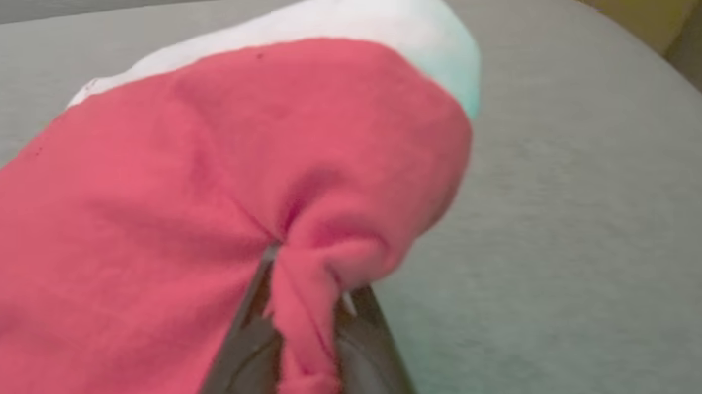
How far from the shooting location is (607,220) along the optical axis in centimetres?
21.3

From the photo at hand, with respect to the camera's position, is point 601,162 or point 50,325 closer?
point 50,325

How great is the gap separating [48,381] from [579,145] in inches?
9.27

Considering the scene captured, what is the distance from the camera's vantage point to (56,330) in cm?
9.9

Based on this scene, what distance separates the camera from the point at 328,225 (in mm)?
80

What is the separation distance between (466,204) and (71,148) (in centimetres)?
15.0

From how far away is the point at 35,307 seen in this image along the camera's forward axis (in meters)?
0.102

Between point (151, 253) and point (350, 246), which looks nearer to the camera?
point (350, 246)

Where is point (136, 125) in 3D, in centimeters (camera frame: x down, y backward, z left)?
(-1.8, -12.0, 5.5)

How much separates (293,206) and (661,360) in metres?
0.156

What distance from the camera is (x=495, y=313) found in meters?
0.178

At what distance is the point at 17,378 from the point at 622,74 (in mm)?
323

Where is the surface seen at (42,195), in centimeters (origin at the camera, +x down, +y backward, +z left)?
(-0.1, -11.8, 7.9)

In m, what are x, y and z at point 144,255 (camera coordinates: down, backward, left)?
(0.013, -0.103, 0.045)

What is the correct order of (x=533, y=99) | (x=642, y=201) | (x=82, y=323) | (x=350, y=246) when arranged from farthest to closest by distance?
(x=533, y=99)
(x=642, y=201)
(x=82, y=323)
(x=350, y=246)

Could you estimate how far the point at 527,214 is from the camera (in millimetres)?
209

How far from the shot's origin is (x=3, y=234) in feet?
0.378

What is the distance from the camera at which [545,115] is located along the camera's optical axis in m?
0.256

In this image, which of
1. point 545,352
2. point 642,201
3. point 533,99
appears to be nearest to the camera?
point 545,352

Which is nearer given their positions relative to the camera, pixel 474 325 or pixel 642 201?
pixel 474 325

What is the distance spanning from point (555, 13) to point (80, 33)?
308mm

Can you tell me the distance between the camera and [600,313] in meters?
0.183

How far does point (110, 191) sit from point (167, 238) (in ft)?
0.063
